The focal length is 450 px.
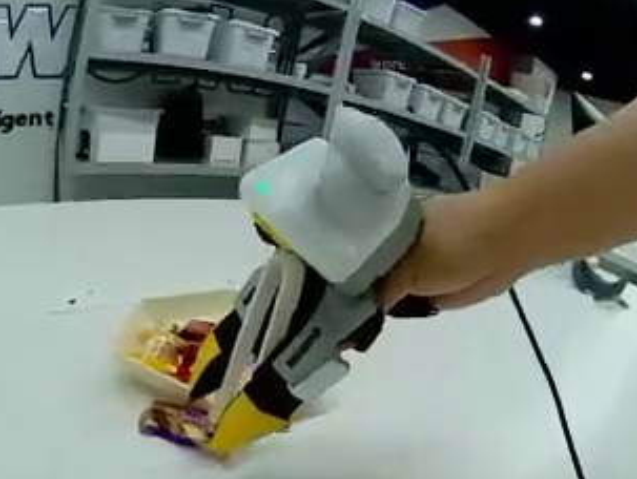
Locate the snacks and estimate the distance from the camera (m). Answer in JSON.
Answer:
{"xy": [173, 427], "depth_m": 0.302}

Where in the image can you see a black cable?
(556, 393)

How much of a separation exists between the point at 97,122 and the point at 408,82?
2.14 metres

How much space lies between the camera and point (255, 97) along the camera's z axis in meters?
3.04

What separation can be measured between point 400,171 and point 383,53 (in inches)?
143.94

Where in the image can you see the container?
[154, 330]

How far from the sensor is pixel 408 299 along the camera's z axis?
10.64 inches

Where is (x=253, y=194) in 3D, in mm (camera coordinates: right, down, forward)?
(-32, -23, 221)

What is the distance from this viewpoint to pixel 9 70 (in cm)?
198.1

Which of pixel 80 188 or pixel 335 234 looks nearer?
pixel 335 234

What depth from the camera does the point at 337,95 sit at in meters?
2.71

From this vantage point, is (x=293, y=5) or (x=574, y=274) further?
(x=293, y=5)

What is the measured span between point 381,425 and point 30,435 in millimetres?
301

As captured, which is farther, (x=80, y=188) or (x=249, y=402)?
(x=80, y=188)

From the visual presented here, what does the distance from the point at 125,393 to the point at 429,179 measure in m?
4.10

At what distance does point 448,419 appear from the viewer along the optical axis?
0.40 meters

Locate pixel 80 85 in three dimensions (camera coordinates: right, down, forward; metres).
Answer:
(-1.102, -0.785, 1.809)

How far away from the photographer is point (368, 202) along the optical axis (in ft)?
0.69

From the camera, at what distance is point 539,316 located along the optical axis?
0.79m

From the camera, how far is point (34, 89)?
83.05 inches
